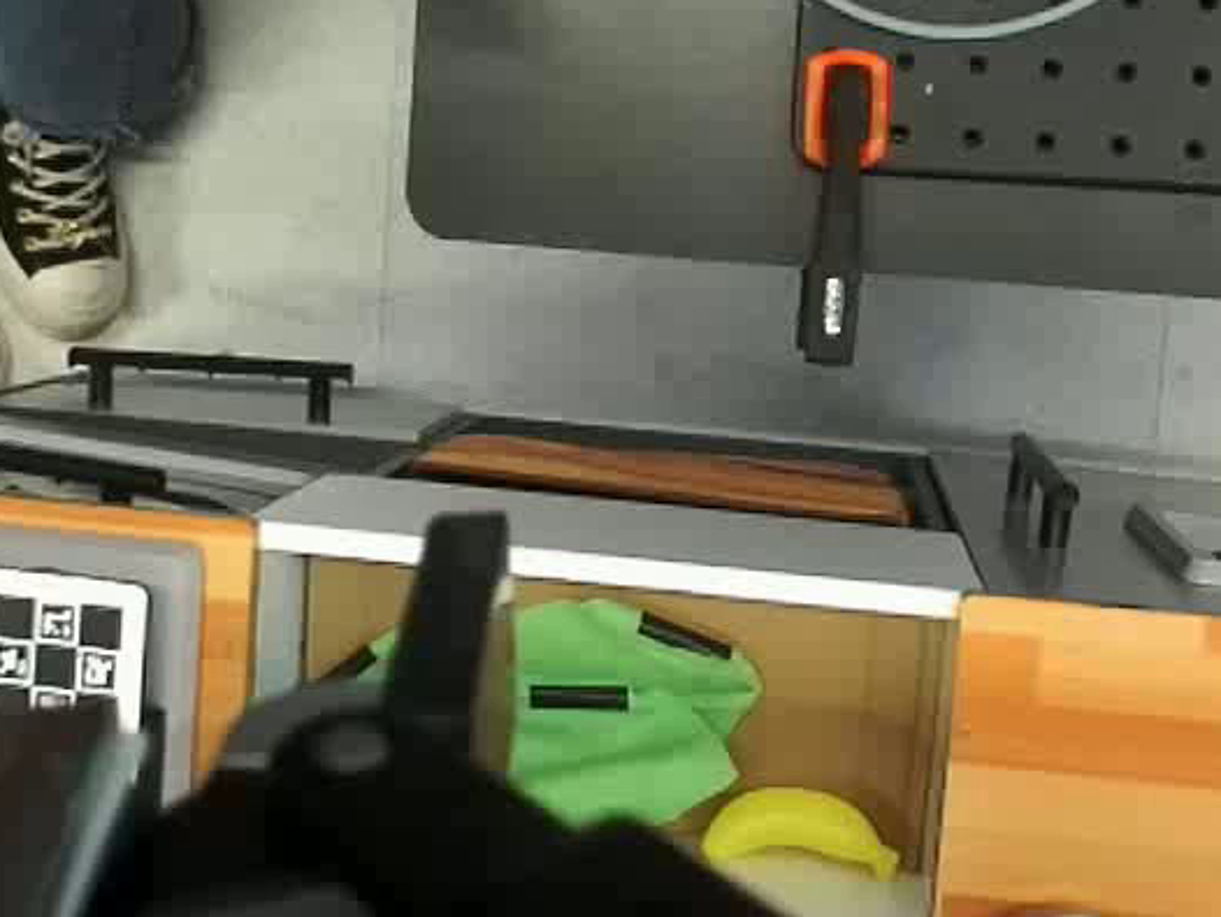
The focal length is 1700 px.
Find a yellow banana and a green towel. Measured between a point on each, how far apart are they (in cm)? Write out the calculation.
Yellow banana: pixel (778, 818), depth ~ 85.1 cm
Green towel: pixel (613, 767), depth ~ 84.2 cm
Difference in the image plane ~ 8.6 cm
Depth difference = 85.1 - 84.2 = 0.9 cm
Total distance = sqrt(difference in the image plane**2 + depth difference**2) = sqrt(8.6**2 + 0.9**2) = 8.6 cm
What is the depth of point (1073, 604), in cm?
74.5
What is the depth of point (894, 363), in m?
1.320
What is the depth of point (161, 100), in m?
1.318
